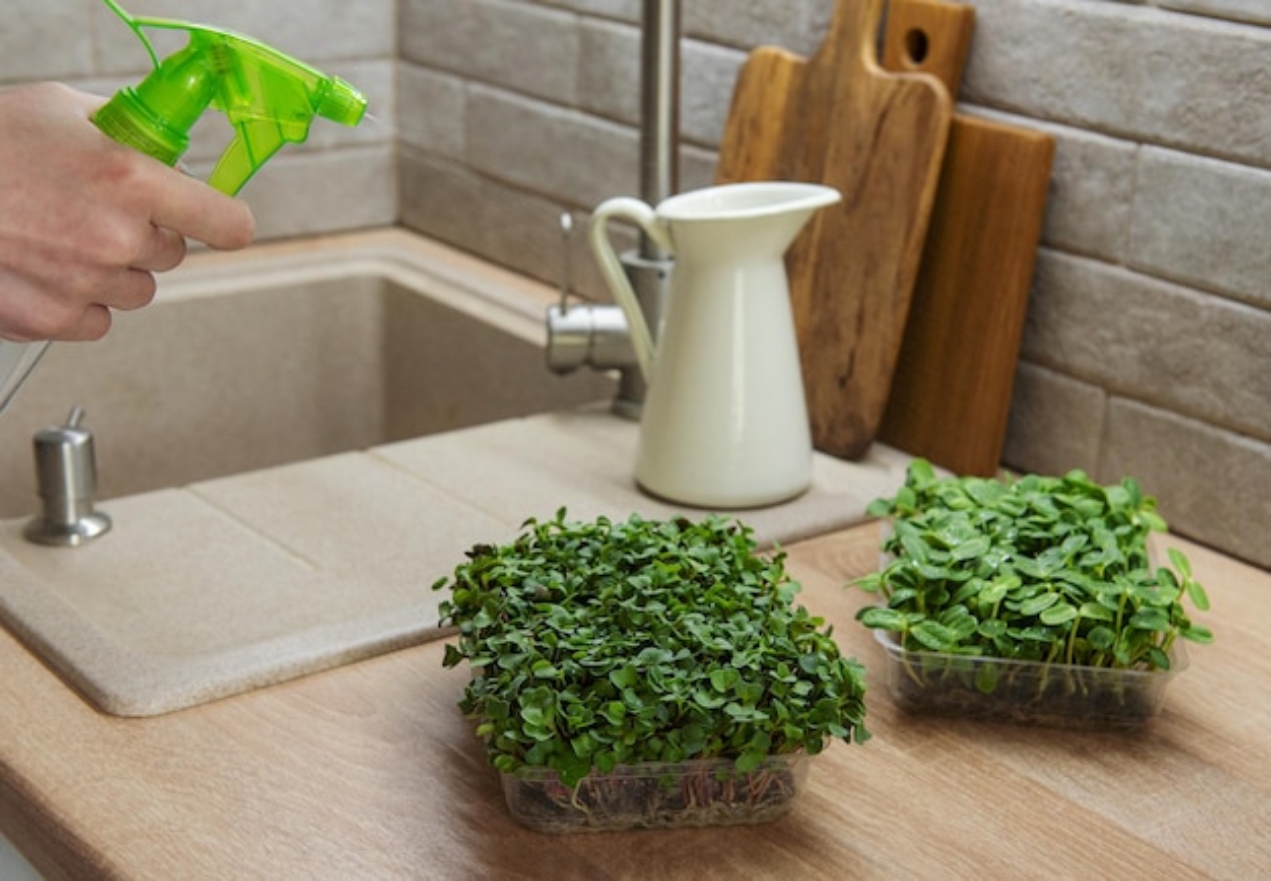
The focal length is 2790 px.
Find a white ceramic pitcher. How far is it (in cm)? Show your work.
Position in the image: (719, 342)
Edge pixels: (715, 187), (727, 504)
Size in pixels = sqrt((727 - 715)**2 + (504 - 187)**2) = 317 px
Physical size ~ 19.2 cm
Depth = focal length * physical size / size in pixels = 2790 * 19.2 / 317 = 169.0 cm
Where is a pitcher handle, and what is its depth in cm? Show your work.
Position in the image: (620, 275)
Edge pixels: (618, 197), (644, 380)
Size in pixels = sqrt((644 - 618)**2 + (380 - 197)**2) = 185 px
Physical size ~ 11.7 cm
Depth = focal length * physical size / size in pixels = 2790 * 11.7 / 185 = 176.4 cm
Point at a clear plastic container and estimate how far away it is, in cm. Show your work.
Position in the image: (1024, 691)
Edge pixels: (886, 679), (1162, 699)
Size in pixels = sqrt((1162 - 886)**2 + (699 - 679)**2) = 277 px
Physical size ~ 14.5 cm
Depth = focal length * physical size / size in pixels = 2790 * 14.5 / 277 = 146.0 cm
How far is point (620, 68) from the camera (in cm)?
210.6
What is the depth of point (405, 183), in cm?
238.0
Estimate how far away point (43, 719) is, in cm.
146.5
